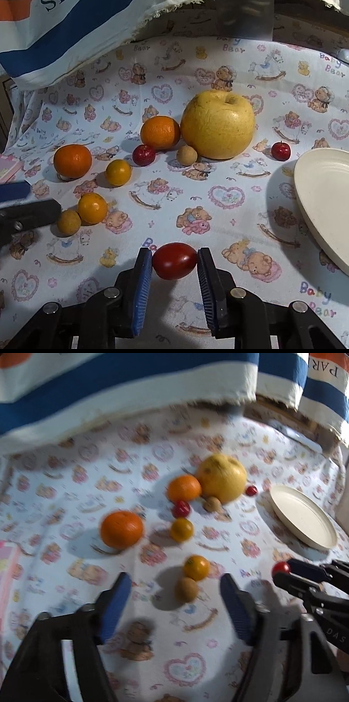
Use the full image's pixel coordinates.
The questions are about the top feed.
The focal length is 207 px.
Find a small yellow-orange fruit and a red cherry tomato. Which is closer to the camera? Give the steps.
Small yellow-orange fruit: at (118, 172), depth ~ 21.1 cm
Red cherry tomato: at (174, 260), depth ~ 11.8 cm
Comparison: 11.8 < 21.1
Closer: red cherry tomato
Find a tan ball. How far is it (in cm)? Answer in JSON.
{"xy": [187, 155], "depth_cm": 22.6}
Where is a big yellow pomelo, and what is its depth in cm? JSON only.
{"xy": [218, 128], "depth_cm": 20.1}
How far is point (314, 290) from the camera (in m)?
0.12
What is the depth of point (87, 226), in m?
0.19
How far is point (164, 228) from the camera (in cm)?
17.8
